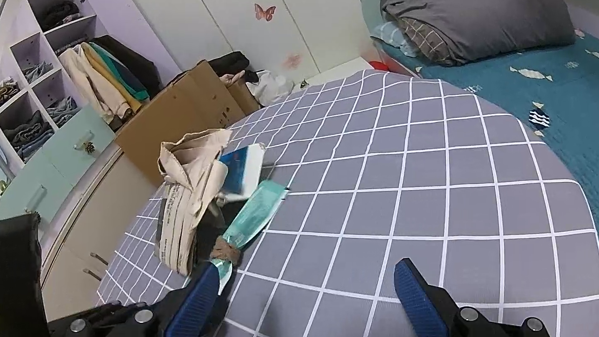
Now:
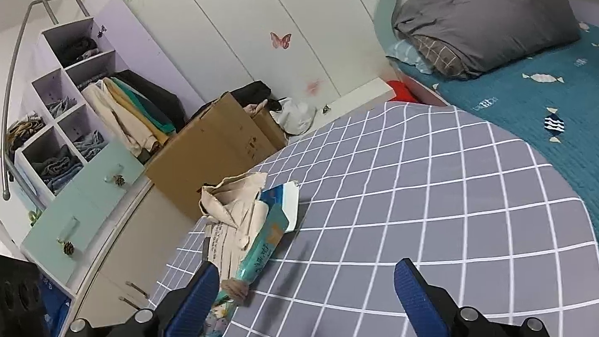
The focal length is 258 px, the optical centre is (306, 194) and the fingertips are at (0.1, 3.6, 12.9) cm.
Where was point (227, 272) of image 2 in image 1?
[178, 241]
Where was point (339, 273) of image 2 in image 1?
[298, 244]
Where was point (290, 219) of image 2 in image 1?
[250, 183]
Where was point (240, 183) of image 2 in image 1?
[202, 141]
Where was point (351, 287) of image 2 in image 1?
[311, 261]
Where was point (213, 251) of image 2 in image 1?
[168, 214]
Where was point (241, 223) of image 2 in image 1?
[197, 185]
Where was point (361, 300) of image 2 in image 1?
[322, 277]
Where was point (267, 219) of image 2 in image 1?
[225, 182]
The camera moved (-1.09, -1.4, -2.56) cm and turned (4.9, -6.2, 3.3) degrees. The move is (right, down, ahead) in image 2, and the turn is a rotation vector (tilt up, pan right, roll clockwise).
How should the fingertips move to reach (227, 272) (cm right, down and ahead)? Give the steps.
Same point in image 1: (178, 241)
Lens distortion: too large to triangulate
Depth ≈ 24.2 cm
Right of the camera ≈ -7.9 cm
Down from the camera ≈ 7.9 cm
From the fingertips = (right, down, depth) - fingertips = (-7.9, 7.9, 24.2) - (0.1, 3.6, 12.9) = (-8.0, 4.3, 11.3) cm
Would closing now pinch that exact spot? no
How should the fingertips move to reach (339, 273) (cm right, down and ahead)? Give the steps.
Same point in image 1: (298, 244)
Lens distortion: small
Corrected for the turn = (298, 244) rotated by (-4.9, 6.2, -3.3) degrees = (330, 267)
Disparity in x = 330 - 339 = -9 px, too small to triangulate
Depth ≈ 20.0 cm
Right of the camera ≈ 2.6 cm
Down from the camera ≈ 6.4 cm
From the fingertips = (right, down, depth) - fingertips = (2.6, 6.4, 20.0) - (0.1, 3.6, 12.9) = (2.5, 2.8, 7.1) cm
Would closing now pinch that exact spot? no
